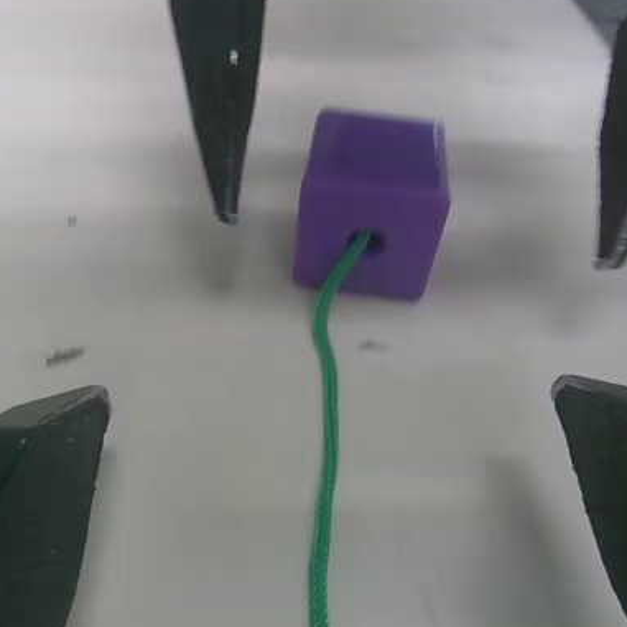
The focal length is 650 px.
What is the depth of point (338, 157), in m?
0.131
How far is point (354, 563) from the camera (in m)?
0.104
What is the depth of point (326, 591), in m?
0.101
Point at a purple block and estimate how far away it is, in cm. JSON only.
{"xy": [376, 176], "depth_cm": 12.7}
